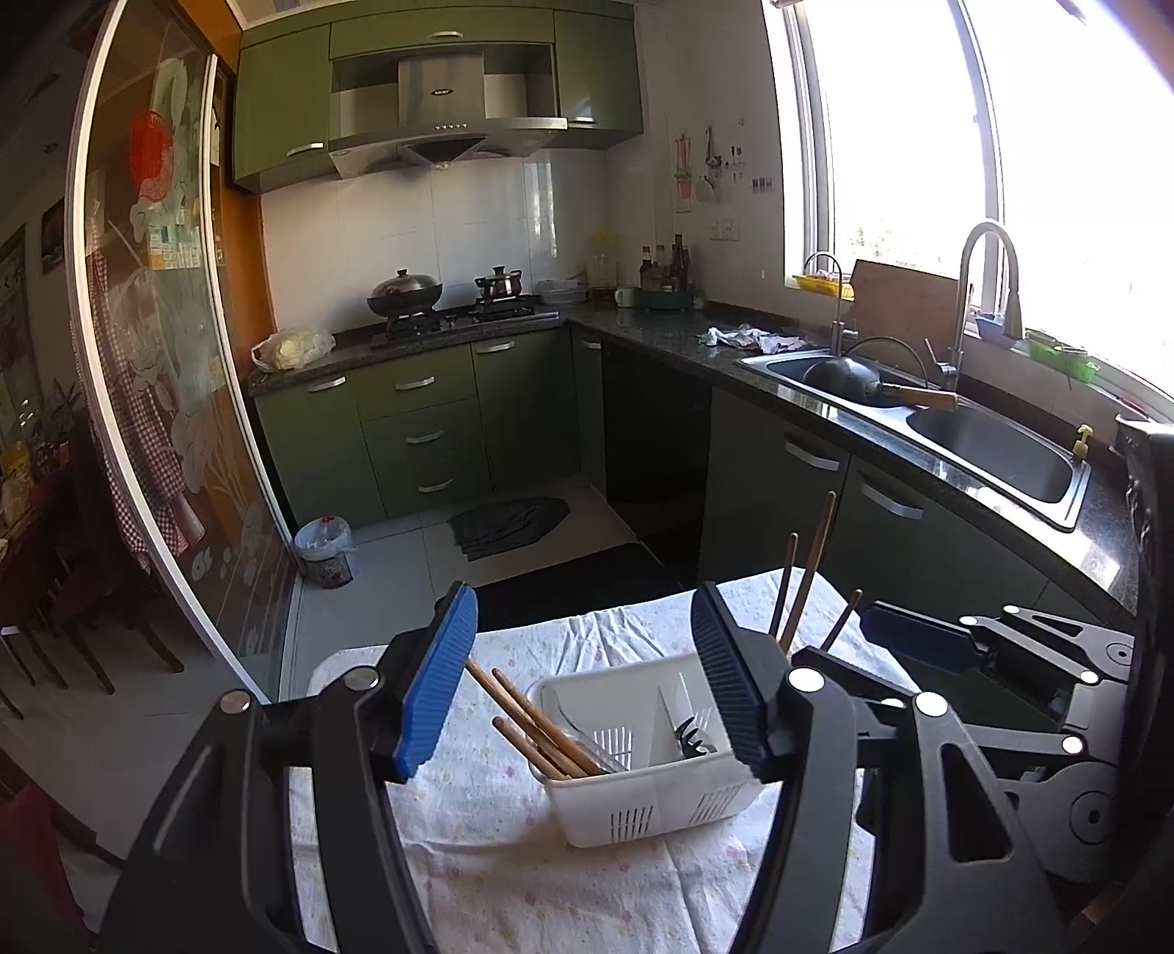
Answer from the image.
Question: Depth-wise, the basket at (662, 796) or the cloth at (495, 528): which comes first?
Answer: The basket.

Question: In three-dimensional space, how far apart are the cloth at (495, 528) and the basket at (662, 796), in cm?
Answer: ~170.1 cm.

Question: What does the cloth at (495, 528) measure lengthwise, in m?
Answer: ~0.499 m.

